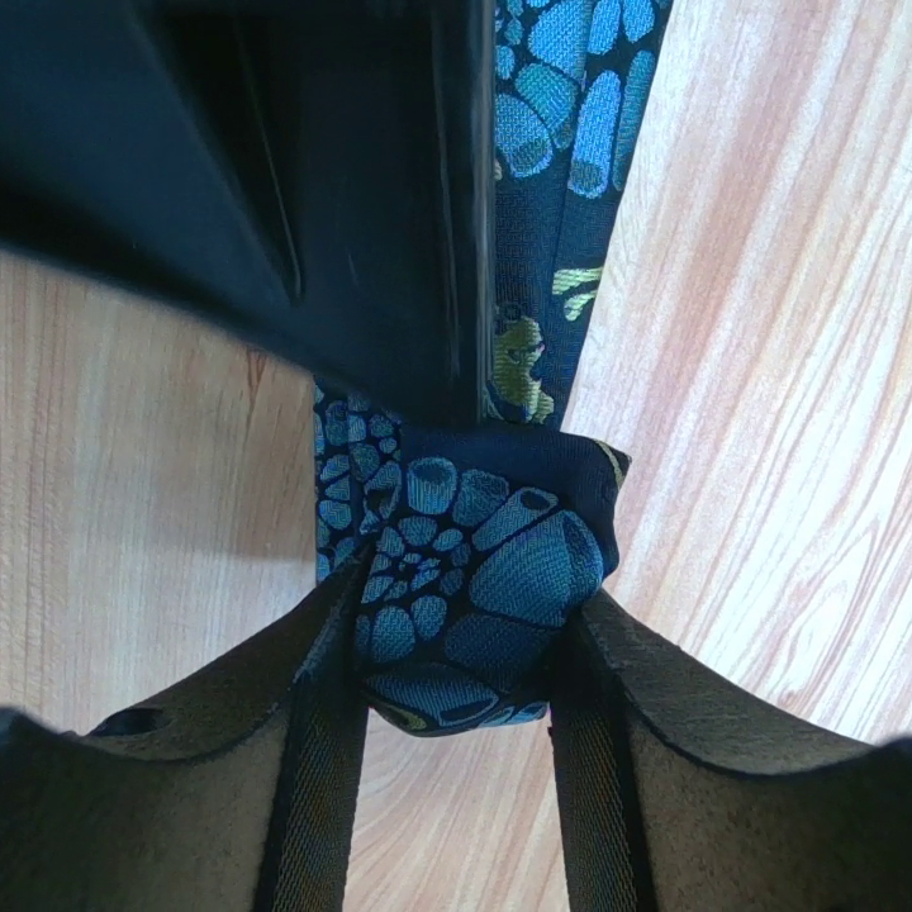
Estimate depth: the fabric at x=471, y=514.
Answer: approx. 4.7 inches
